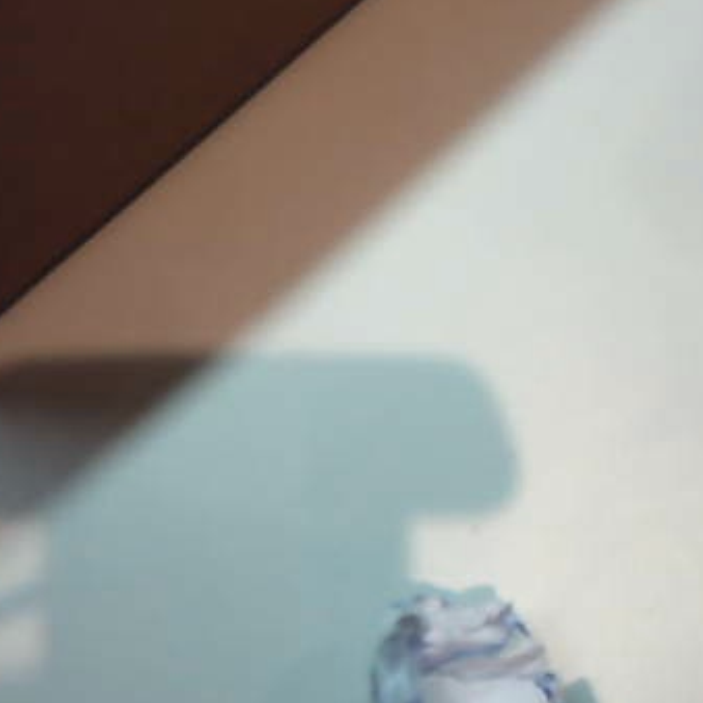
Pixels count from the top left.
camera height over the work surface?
~0.146 m
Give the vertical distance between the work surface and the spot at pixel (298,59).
~0.000 m
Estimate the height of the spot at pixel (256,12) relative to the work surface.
~0.018 m
